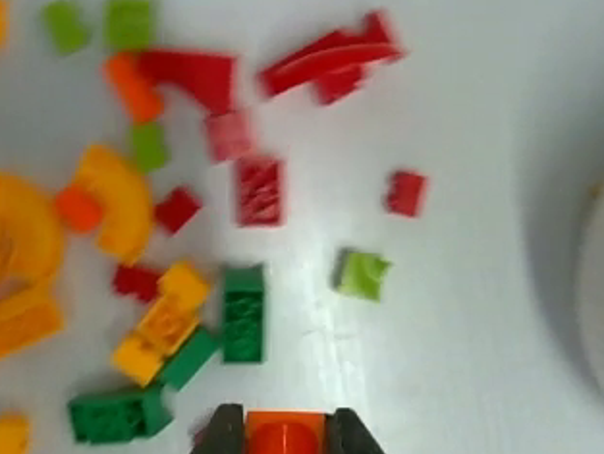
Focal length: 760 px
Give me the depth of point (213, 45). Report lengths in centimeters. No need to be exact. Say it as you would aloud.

Twenty-seven centimetres

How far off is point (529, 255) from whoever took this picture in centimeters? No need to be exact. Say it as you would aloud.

Twenty-nine centimetres

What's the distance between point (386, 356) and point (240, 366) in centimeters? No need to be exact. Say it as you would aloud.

Six centimetres

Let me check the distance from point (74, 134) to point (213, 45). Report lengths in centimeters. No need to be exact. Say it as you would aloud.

Six centimetres

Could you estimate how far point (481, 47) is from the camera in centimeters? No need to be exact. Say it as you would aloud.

Twenty-nine centimetres

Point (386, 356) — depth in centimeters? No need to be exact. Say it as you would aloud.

Twenty-nine centimetres

